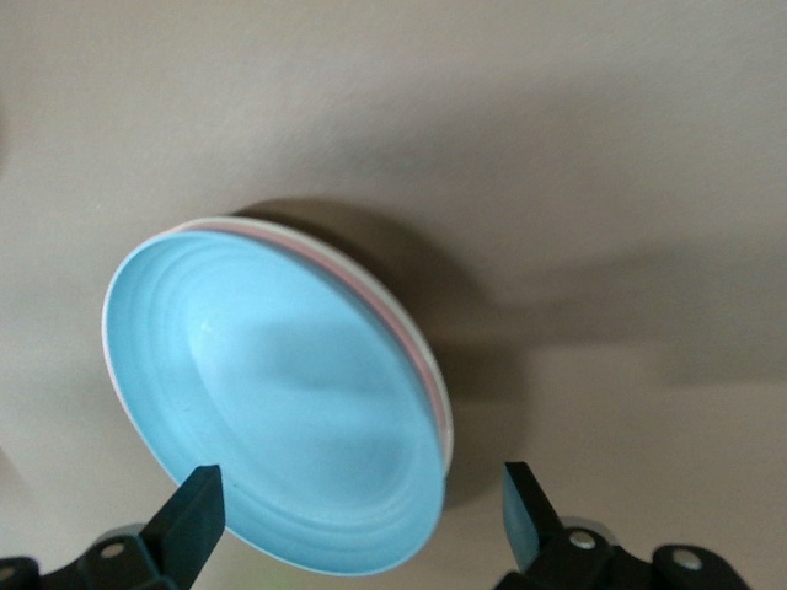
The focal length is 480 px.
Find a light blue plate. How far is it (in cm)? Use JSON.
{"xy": [252, 368], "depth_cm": 25.8}
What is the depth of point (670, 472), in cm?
21.0
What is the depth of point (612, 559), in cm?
9.9
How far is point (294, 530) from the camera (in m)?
0.278
